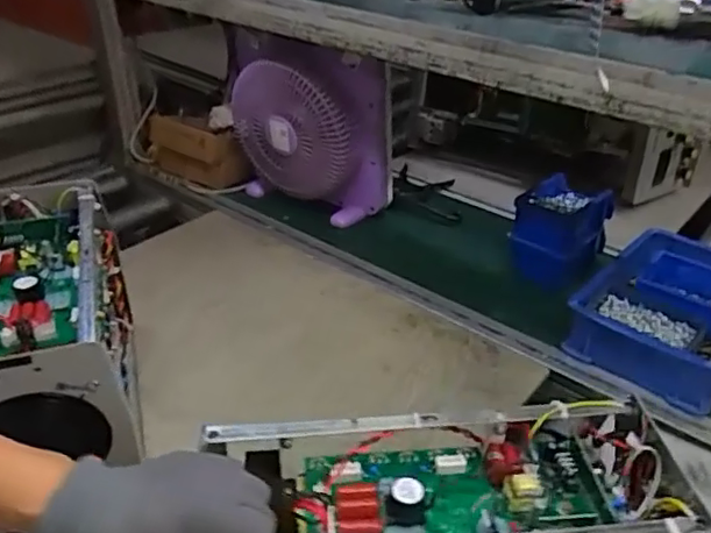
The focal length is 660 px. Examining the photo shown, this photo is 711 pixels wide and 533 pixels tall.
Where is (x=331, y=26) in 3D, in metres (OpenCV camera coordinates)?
(-0.035, -0.346, 0.955)

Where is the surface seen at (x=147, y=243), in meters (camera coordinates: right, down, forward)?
(-0.365, -0.040, 1.186)

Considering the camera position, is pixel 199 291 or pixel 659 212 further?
pixel 659 212

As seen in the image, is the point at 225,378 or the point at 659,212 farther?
the point at 659,212

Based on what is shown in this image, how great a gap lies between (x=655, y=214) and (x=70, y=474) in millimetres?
1301

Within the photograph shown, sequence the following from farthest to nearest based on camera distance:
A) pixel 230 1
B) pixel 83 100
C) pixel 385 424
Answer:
pixel 83 100
pixel 230 1
pixel 385 424

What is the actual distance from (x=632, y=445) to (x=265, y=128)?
0.91 meters

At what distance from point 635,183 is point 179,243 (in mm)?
878

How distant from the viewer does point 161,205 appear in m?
1.35

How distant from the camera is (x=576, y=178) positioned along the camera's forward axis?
1422mm

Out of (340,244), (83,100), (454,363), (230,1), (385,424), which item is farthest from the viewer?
(83,100)

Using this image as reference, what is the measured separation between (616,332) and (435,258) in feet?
1.21

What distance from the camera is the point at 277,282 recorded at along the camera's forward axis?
42.01 inches

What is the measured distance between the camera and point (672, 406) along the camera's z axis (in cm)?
83.3

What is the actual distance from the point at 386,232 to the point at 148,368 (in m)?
0.49

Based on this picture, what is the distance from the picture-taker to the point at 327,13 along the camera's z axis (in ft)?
3.10

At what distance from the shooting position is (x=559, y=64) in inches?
30.14

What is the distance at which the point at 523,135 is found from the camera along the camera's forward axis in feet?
4.67

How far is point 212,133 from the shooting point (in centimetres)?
128.9

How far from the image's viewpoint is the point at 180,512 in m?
0.37

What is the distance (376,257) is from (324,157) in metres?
0.20

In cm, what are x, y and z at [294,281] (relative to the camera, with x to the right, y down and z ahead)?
(-9.6, 2.3, 106.7)

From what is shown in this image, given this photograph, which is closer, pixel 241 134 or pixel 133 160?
pixel 241 134
